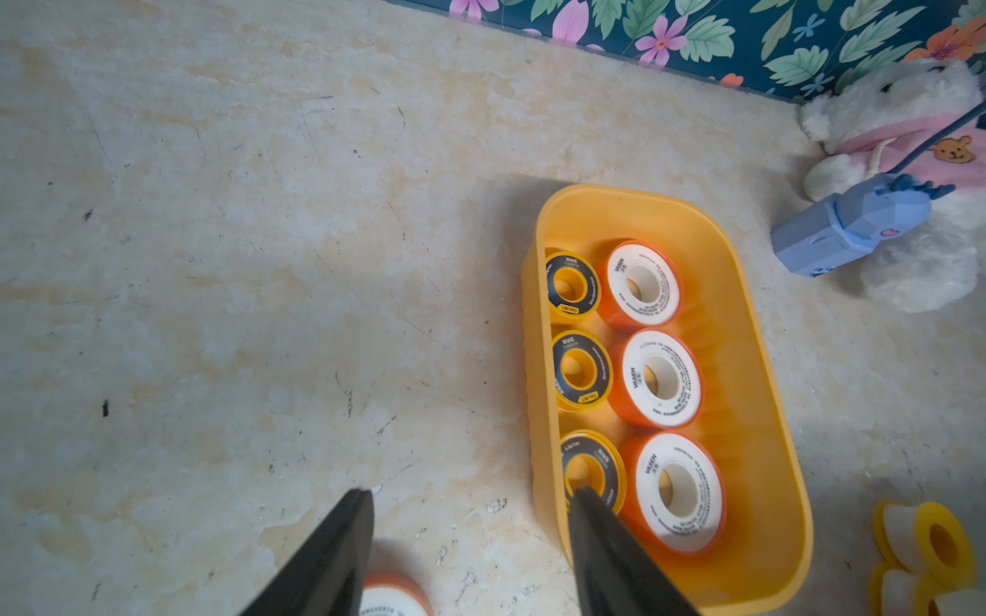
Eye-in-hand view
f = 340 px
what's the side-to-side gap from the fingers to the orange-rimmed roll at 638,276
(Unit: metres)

In the left-right direction, the orange-rimmed roll at 638,276 is displaced from the claw by 0.131 metres right.

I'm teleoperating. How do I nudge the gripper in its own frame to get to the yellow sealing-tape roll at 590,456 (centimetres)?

The fingertips will meet the yellow sealing-tape roll at 590,456 after a gripper-frame move of 7.6 centimetres right, 10.1 centimetres down and 10.4 centimetres forward.

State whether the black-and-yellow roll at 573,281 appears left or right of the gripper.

To grasp the black-and-yellow roll at 573,281, the jaws have to slide right.

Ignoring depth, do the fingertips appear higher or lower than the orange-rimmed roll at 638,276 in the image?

In the image, the fingertips appear lower than the orange-rimmed roll at 638,276.

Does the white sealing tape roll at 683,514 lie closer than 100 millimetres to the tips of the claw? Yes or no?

no

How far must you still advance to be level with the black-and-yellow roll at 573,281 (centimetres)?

The fingertips would draw level with the black-and-yellow roll at 573,281 after a forward move of 19.7 centimetres.

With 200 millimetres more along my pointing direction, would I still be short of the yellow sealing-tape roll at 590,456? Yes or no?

no

